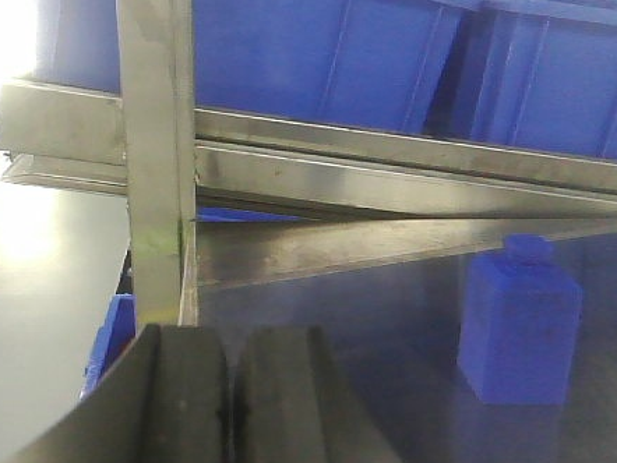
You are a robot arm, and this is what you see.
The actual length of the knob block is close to 91 mm.
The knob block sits 358 mm from the camera.
